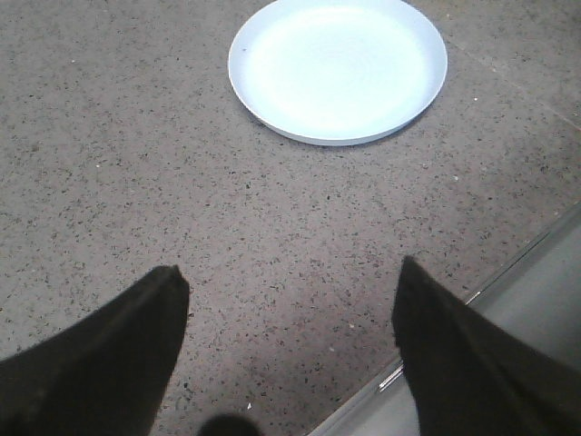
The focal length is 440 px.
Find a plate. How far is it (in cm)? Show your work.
Location: (329, 72)
Opposite edges: (229, 73), (445, 73)
Size in the image = 445 - 229 = 216 px
Physical size ≈ 17.9 cm
Distance = focal length * physical size / size in the image = 440 * 17.9 / 216 = 36.5 cm
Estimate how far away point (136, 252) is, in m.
0.31
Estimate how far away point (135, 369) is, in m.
0.09
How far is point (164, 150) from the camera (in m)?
0.36
